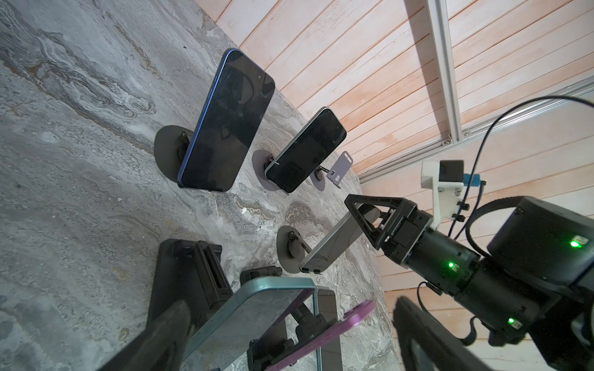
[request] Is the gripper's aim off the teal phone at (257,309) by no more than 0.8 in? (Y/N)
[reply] N
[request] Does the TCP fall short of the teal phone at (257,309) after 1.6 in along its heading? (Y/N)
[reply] N
